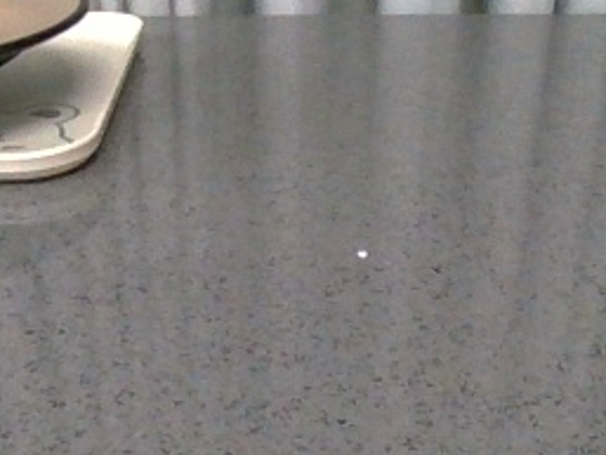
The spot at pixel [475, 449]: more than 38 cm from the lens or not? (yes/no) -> No
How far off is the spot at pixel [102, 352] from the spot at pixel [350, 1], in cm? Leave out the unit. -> 51.5
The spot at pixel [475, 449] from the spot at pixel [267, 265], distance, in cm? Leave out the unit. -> 12.4
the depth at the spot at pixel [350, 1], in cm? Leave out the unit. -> 75.1
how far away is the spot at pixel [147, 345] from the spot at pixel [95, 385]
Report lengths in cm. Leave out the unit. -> 2.7
